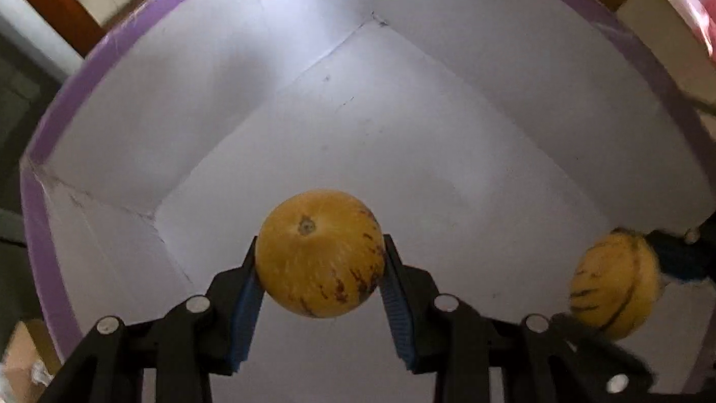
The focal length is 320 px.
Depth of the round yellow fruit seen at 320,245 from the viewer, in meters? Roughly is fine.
It's about 0.08 m away.
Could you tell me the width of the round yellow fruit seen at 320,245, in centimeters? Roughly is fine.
My estimate is 4 cm.
